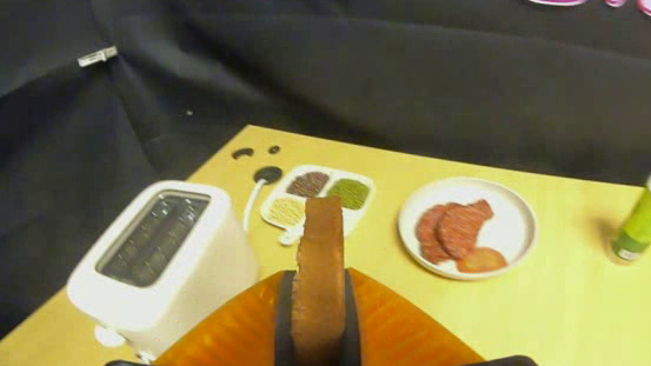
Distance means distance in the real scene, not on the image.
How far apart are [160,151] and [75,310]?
2.183 ft

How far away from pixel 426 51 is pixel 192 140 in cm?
69.5

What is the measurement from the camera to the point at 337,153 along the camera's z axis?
731mm

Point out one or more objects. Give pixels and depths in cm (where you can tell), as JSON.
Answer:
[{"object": "white toaster", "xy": [160, 261], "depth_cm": 33.5}, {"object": "wooden table", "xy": [593, 318], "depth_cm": 37.7}, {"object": "white divided tray", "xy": [349, 193]}, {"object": "white plate", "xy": [511, 230], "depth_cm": 52.2}]

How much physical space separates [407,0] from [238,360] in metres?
0.606

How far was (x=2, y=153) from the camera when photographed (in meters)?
0.630

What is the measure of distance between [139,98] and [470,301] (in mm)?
928

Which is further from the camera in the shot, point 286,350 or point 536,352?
point 536,352

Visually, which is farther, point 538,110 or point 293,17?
point 293,17

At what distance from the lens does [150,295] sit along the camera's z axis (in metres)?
0.300

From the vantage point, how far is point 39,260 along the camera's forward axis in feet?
2.486

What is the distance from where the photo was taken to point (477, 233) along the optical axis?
507 millimetres

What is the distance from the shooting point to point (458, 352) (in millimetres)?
92

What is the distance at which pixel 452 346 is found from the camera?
0.311 ft

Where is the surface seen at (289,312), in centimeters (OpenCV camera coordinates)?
(-1.1, 4.8, 11.8)

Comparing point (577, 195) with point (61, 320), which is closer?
point (61, 320)

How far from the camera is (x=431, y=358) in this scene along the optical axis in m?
0.090

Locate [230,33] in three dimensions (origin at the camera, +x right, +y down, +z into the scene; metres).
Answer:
(-0.199, -0.348, 0.721)
